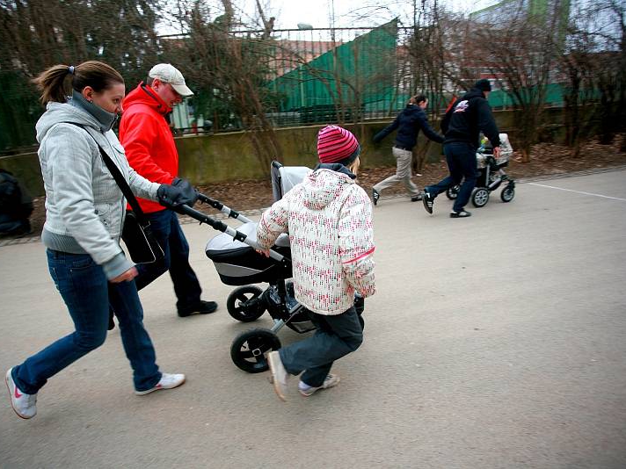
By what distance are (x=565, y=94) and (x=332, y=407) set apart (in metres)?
10.3

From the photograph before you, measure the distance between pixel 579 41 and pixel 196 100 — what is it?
8.24m

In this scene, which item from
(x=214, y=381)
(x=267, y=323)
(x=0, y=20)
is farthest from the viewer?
(x=0, y=20)

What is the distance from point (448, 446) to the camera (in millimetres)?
2228

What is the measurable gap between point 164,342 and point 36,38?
6705 mm

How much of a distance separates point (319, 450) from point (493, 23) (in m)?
9.65

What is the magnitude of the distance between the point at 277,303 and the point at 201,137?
690 centimetres

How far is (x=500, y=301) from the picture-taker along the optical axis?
3774 millimetres

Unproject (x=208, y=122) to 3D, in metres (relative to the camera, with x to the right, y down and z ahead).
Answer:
(-2.27, -2.44, 9.14)

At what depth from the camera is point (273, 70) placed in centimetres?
871

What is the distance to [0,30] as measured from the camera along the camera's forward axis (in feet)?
23.8

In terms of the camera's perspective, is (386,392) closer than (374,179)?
Yes

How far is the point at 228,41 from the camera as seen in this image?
7.51m

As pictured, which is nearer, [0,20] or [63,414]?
[63,414]

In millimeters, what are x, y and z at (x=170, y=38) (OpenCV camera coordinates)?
(-2624, -3603, 7684)

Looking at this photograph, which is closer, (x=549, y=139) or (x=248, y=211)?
(x=248, y=211)

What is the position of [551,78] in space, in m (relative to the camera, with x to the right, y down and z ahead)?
(5.31, -3.48, 9.64)

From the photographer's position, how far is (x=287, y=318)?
2.96 meters

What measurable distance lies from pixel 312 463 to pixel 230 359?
1.15 metres

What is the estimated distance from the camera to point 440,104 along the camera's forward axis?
945 cm

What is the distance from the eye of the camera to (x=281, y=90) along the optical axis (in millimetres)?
9177

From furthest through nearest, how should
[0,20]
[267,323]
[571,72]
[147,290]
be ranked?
[571,72] → [0,20] → [147,290] → [267,323]

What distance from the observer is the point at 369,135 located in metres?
9.82
